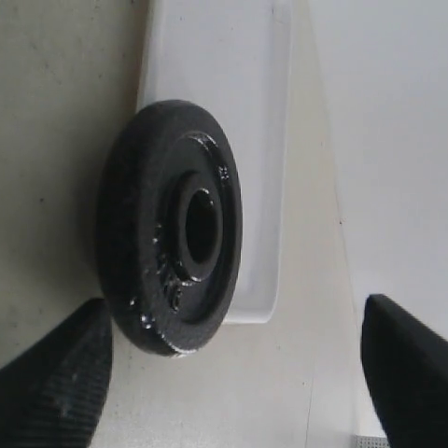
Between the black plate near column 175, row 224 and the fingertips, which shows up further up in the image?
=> the black plate near column 175, row 224
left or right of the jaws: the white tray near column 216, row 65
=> left
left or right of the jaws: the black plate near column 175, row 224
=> left
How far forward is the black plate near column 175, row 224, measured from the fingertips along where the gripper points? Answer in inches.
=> approximately 1.4 inches
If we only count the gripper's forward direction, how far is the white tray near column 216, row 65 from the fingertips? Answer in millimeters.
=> approximately 152 millimeters
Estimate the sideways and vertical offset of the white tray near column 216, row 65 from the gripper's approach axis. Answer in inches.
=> 0.4 inches to the left, then 2.2 inches up
